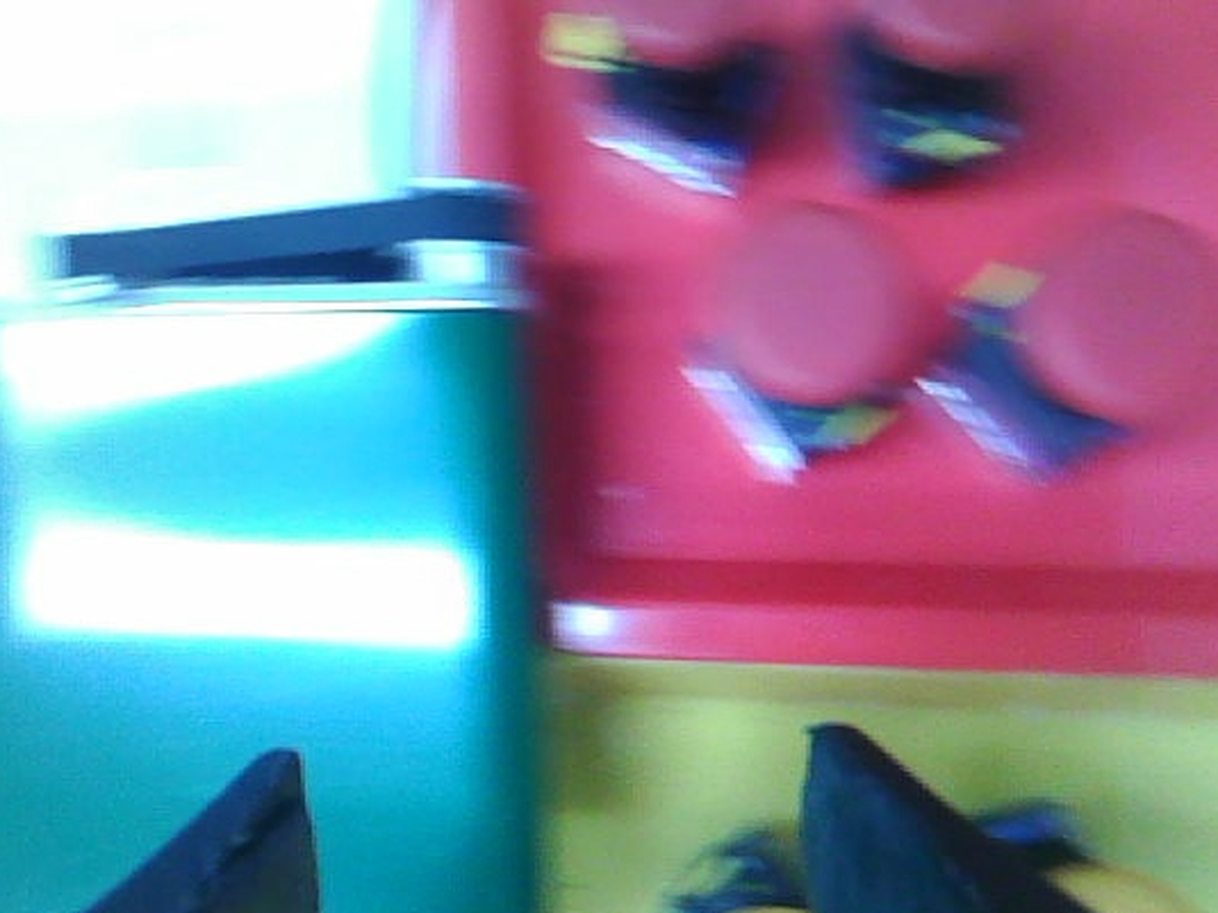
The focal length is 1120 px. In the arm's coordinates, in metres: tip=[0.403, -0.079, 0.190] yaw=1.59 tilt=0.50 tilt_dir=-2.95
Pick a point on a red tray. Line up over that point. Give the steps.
Red tray: pixel (909, 556)
Going straight down, the gripper lands at: (635, 735)
Error right in the image: about 0.069 m
Error up in the image: about 0.043 m
Image right, in the arm's axes = (cos(yaw), sin(yaw)) = (cos(1.59), sin(1.59)) = (-0.019, 1.000)
Image up, in the arm's axes = (-sin(yaw), cos(yaw)) = (-1.000, -0.019)
Move = error right * image right + error up * image up = 0.069 * (-0.019, 1.000) + 0.043 * (-1.000, -0.019) = (-0.044, 0.068) m
Target = tip + move = (0.403, -0.079) + (-0.044, 0.068) = (0.359, -0.011) m
Length of the move = sqrt((-0.044)^2 + 0.068^2) = 0.081 m
Already lined up (within 0.02 m)? 0.081 >= 0.02, so no
